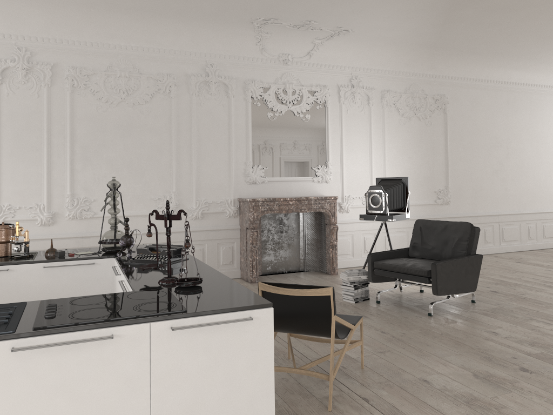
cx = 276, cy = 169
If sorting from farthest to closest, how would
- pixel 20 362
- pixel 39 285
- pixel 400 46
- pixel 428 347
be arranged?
pixel 400 46
pixel 428 347
pixel 39 285
pixel 20 362

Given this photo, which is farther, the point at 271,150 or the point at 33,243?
the point at 271,150

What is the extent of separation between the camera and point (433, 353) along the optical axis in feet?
13.3

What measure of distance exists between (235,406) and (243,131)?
220 inches

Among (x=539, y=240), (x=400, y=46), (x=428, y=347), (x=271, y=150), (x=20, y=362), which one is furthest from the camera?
(x=539, y=240)

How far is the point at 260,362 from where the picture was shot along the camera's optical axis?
7.37 ft

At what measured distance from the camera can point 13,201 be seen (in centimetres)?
624

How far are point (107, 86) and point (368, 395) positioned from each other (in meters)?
5.34

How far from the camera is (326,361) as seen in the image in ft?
12.8

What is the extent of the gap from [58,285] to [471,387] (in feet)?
10.5

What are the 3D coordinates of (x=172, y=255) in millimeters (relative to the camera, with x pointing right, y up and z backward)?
(-767, -635, -3524)

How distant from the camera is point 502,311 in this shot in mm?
5308

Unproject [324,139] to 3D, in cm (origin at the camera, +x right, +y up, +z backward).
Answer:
(81, 51, -808)

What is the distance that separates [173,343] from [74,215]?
4.95m

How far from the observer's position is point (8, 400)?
6.05 ft

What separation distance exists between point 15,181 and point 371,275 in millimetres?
4740

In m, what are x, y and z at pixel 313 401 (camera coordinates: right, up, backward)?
(0.25, -1.55, -3.19)

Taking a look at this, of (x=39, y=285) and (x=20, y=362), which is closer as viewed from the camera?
(x=20, y=362)

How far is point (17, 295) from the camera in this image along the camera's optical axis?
3656 millimetres

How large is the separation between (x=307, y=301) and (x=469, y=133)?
7219 mm

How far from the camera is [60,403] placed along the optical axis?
191 centimetres

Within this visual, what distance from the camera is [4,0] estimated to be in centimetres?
598

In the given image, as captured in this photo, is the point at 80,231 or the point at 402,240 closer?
the point at 80,231
